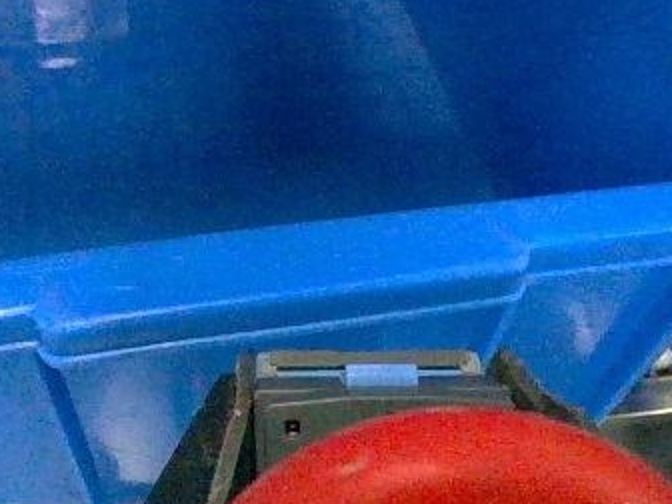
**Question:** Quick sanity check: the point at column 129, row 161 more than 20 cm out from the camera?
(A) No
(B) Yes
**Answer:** (B) Yes

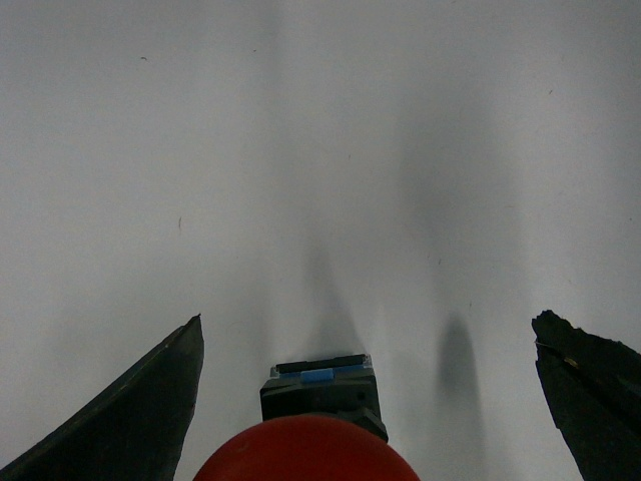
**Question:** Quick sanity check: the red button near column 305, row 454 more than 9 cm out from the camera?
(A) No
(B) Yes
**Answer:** (A) No

